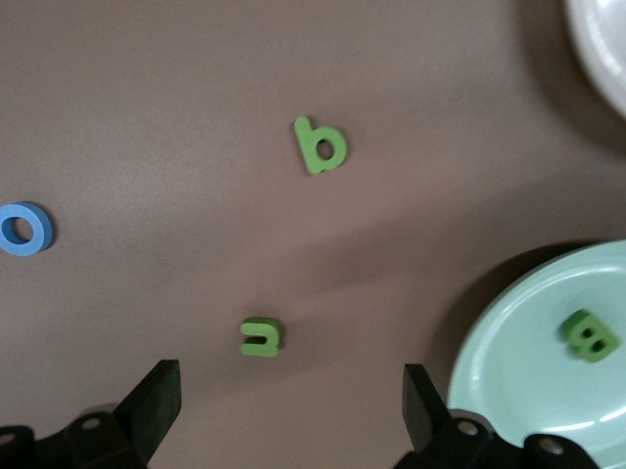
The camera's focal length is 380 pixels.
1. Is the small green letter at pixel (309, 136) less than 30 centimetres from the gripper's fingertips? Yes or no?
Yes.
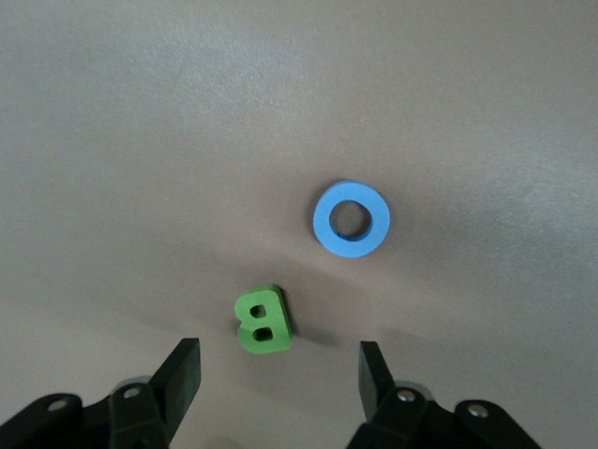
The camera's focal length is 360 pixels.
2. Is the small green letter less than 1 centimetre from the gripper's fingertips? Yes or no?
No.
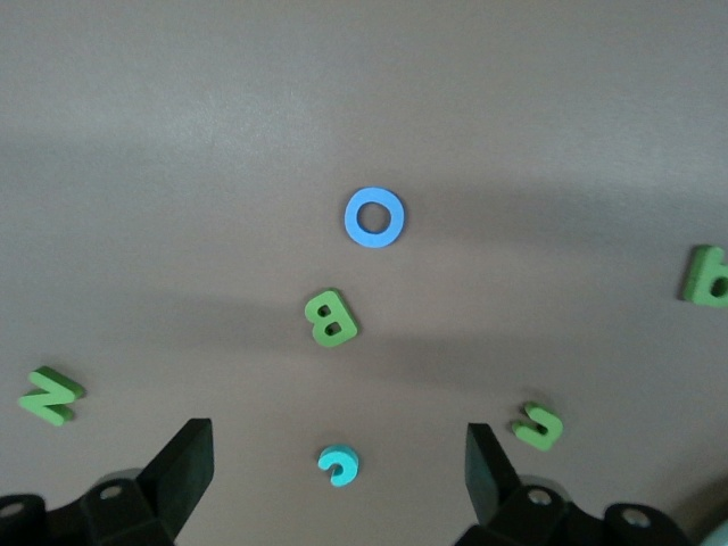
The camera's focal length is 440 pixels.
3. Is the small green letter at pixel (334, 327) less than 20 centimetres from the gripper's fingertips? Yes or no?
Yes.
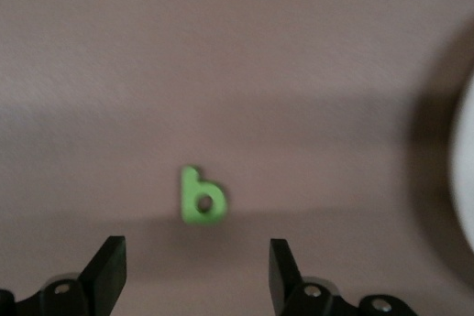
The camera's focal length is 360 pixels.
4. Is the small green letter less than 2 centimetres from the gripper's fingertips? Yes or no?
No.
